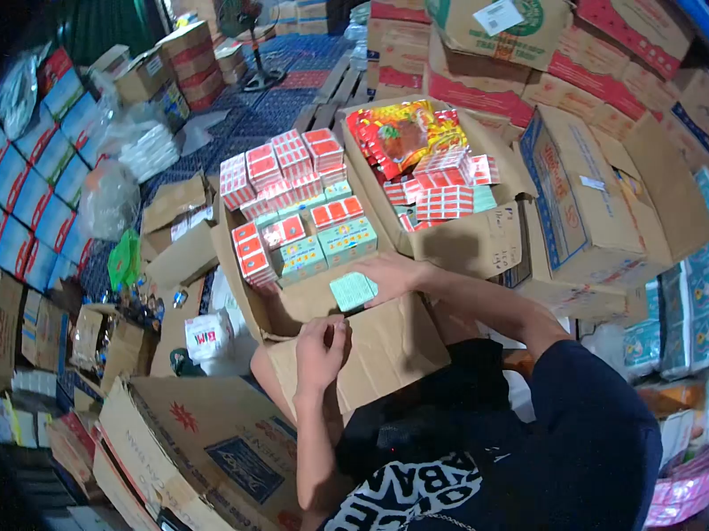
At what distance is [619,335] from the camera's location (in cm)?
83.9

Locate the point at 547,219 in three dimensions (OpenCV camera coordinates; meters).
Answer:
(0.515, -0.126, 0.592)

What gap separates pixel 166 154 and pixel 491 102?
1782 millimetres

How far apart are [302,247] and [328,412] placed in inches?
15.40

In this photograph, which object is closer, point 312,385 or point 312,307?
point 312,385

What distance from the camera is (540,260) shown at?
0.600 m

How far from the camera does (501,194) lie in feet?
1.923

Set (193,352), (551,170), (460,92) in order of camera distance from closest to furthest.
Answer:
1. (551,170)
2. (460,92)
3. (193,352)

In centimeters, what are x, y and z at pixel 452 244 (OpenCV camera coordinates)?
(19.5, -4.3, 52.0)

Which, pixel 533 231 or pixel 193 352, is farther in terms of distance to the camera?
pixel 193 352

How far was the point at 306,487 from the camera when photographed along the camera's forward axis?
30.7 centimetres

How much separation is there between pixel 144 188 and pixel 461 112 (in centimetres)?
187.2

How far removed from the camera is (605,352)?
2.661 ft

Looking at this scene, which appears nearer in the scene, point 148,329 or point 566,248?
point 566,248

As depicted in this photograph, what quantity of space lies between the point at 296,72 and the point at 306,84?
1.113 ft

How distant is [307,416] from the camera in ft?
1.209

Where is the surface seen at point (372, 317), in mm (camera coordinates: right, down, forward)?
(34, 103, 533)

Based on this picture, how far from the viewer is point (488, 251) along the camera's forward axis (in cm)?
54.2

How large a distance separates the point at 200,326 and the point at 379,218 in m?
0.769

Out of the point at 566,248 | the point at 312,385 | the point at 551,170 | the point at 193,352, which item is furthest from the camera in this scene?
the point at 193,352

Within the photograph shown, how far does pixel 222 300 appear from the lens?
1.011m

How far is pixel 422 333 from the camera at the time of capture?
51.4cm

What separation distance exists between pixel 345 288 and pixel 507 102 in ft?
2.619
